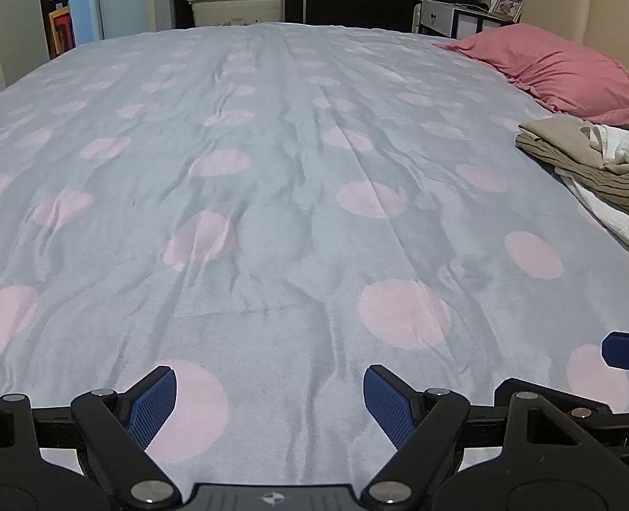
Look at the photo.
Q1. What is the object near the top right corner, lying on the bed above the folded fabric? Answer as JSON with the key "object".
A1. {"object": "pink pillow"}

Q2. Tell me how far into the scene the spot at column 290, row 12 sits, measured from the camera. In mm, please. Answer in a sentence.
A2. From the viewpoint of this photo, the spot at column 290, row 12 is 2091 mm away.

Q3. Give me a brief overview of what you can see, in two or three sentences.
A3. A bed with a pale blue-grey cover patterned with pink dots fills most of the view. A pink pillow and a pile of folded fabric in olive, beige and white lie along the right side. My black gripper fingers with dark blue pads are visible at the bottom, and some furniture stands beyond the bed.

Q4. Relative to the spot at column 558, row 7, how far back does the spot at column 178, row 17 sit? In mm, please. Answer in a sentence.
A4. From the viewpoint, the spot at column 178, row 17 is farther than the spot at column 558, row 7 by approximately 889 mm.

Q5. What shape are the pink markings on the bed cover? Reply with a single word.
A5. Round

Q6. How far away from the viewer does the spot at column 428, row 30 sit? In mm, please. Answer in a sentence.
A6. The z-distance from the camera to the spot at column 428, row 30 is 1844 mm.

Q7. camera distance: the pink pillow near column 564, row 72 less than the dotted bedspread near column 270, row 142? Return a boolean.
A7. False

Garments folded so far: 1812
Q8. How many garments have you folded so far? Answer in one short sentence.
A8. I have folded 1812 garments so far.

